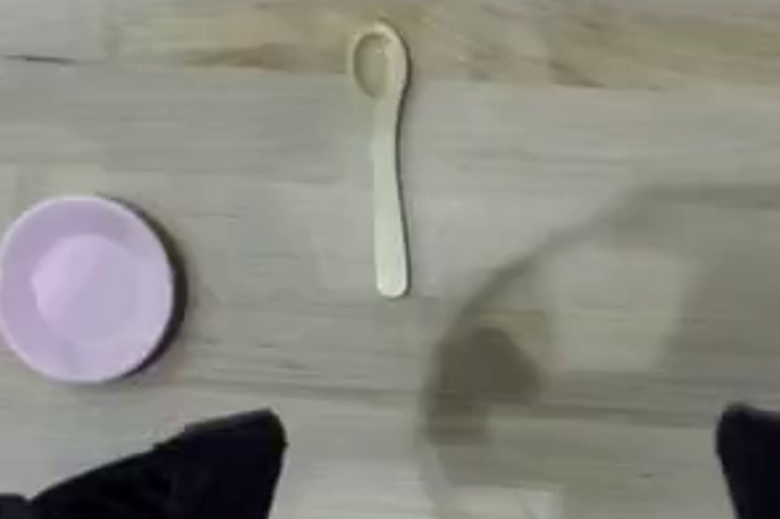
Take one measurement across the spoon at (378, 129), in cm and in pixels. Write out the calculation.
Physical span ~ 10.9 cm
Endpoints: (378, 22), (378, 291)
Span in the image = 291 - 22 = 269 px
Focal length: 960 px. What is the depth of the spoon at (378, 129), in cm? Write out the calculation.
Depth = focal length * physical span / span in the image = 960 * 10.9 / 269 = 38.9 cm
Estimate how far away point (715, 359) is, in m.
0.396
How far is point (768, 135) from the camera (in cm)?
38.8
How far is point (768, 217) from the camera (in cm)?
39.0
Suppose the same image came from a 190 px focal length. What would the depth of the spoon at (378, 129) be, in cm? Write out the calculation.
Depth = focal length * physical span / span in the image = 190 * 10.9 / 269 = 7.7 cm
